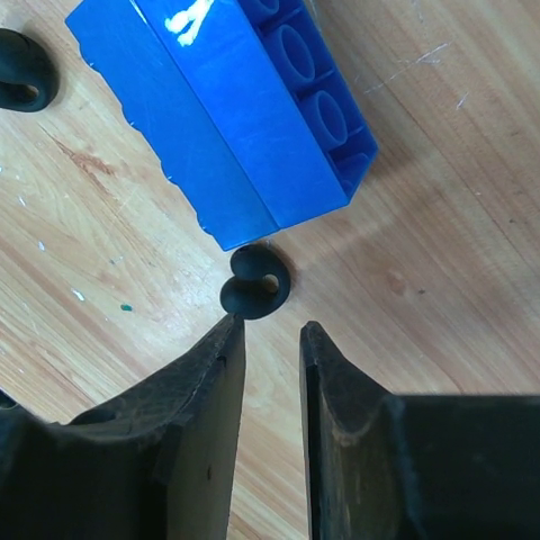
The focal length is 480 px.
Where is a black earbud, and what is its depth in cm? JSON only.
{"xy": [257, 281], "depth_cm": 16.2}
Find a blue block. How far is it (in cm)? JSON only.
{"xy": [234, 124], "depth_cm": 10.4}
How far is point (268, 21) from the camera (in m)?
0.103
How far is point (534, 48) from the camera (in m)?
0.105
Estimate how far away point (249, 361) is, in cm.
20.0
